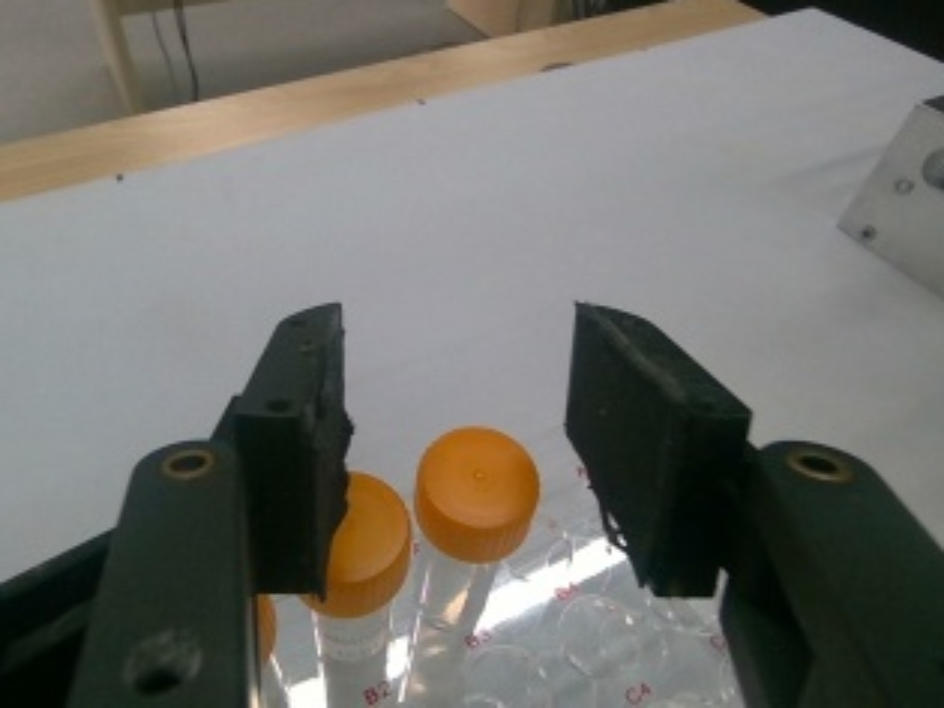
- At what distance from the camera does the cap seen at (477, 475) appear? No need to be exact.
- Around 11 centimetres.
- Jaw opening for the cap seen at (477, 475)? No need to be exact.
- I'd say 2 centimetres.
